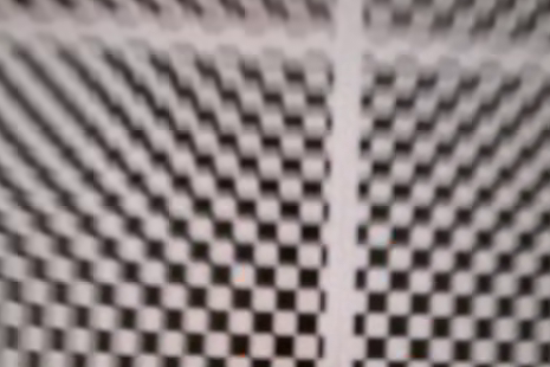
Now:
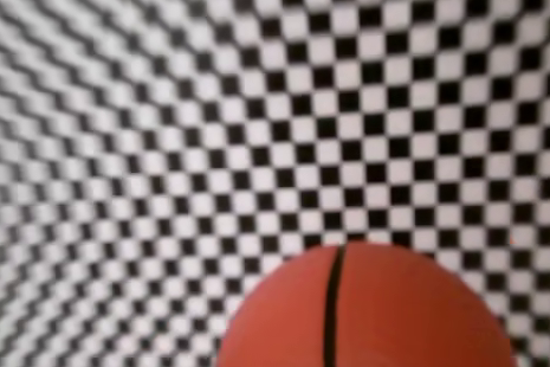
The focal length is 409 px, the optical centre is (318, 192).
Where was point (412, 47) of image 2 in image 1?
out of view
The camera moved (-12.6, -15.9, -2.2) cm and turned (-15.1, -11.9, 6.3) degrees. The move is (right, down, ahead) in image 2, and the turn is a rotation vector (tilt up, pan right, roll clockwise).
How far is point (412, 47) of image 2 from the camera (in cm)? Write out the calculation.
Match in image 1: out of view, so can't triangulate
Estimated depth ≈ 12.0 cm
